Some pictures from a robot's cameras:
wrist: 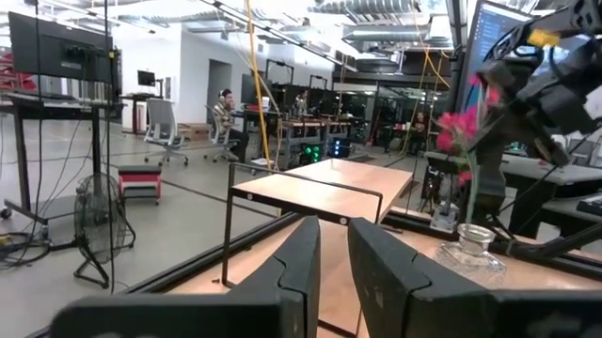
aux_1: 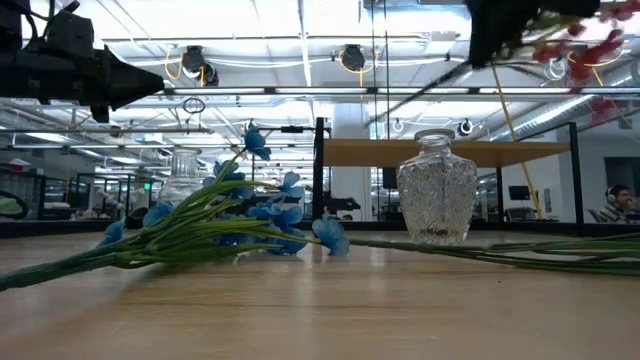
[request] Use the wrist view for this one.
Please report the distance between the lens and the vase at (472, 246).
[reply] I'd say 0.395 meters.
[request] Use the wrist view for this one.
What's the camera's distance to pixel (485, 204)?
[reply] 0.652 meters, roughly.
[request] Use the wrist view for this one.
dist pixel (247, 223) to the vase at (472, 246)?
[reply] Around 2.447 meters.
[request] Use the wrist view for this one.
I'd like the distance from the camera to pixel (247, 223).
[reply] It's about 2.707 meters away.
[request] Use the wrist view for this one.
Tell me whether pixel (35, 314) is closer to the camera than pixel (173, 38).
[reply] yes
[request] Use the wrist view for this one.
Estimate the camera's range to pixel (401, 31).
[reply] It's 4.854 meters away.
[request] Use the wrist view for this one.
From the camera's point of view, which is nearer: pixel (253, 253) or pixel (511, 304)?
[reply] Pixel (511, 304), it seems.
